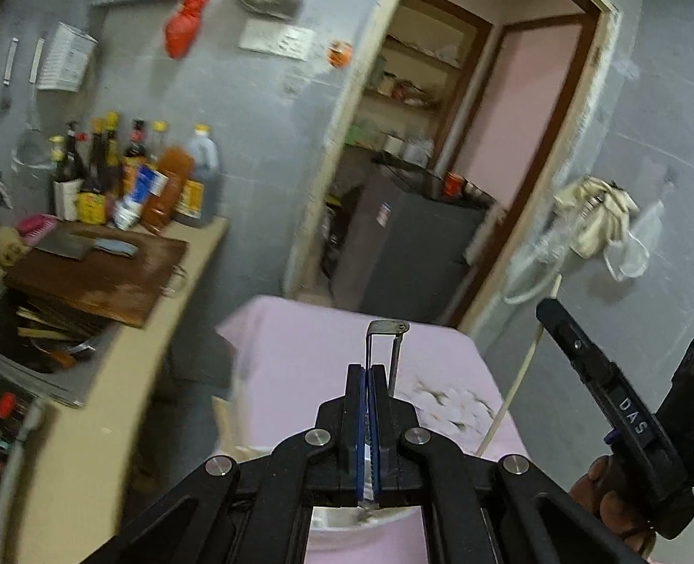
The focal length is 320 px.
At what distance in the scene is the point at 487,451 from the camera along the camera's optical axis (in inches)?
17.42

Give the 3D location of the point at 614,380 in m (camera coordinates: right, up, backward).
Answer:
(0.133, -0.048, -0.111)

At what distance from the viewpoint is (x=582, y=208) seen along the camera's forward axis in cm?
76.8

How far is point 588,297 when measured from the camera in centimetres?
79.1

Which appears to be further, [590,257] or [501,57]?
[501,57]

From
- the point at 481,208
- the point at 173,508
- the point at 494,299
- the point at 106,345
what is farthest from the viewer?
the point at 481,208

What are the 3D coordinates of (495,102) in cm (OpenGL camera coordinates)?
(85.3, 106.7, -150.6)

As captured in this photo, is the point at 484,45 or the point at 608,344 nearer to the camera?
the point at 608,344

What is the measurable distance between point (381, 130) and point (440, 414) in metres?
1.99

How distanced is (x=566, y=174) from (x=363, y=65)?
2.450 ft

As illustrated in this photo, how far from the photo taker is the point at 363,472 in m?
0.07

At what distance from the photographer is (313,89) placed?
2.265 feet

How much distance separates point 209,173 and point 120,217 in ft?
0.83

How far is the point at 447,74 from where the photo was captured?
5.952ft

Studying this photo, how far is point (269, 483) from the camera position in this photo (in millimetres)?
60

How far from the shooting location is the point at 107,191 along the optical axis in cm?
58.8

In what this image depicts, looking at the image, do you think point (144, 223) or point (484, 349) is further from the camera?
point (484, 349)

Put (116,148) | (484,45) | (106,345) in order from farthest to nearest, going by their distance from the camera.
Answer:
(484,45) > (116,148) > (106,345)

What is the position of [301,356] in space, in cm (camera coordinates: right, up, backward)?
(-7.6, -12.3, -51.4)

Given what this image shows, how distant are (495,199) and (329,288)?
3.776 ft

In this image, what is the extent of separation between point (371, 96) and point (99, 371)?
2131mm

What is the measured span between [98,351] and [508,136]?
70.40 inches

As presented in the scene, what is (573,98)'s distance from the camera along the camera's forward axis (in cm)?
75.1
